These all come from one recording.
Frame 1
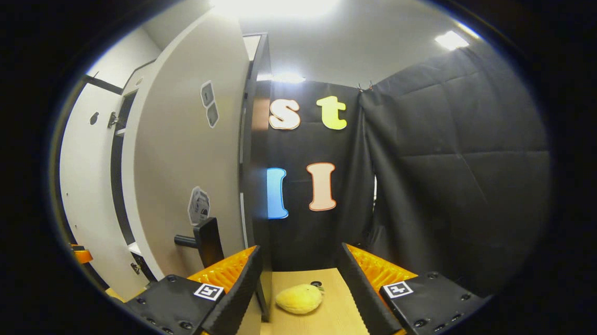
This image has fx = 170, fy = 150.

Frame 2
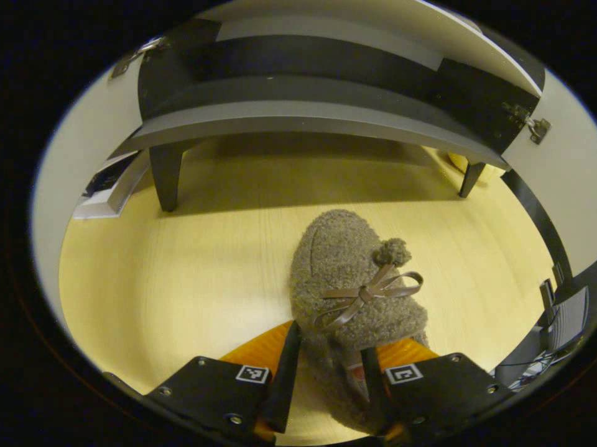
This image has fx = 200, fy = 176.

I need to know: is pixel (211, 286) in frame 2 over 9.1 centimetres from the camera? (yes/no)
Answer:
Yes
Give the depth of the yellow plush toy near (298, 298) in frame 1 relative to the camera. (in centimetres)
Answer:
Close to 40.2 centimetres.
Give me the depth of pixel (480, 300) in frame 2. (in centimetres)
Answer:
Approximately 13.8 centimetres.
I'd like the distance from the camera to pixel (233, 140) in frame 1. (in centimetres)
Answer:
27.1 centimetres from the camera.
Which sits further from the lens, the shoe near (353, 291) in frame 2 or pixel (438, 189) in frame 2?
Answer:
Pixel (438, 189) in frame 2 is farther.
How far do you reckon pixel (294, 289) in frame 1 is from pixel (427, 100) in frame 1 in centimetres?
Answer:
109.6 centimetres
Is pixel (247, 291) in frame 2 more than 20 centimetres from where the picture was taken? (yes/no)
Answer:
No
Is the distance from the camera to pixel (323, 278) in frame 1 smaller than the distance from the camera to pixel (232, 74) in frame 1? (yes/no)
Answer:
No
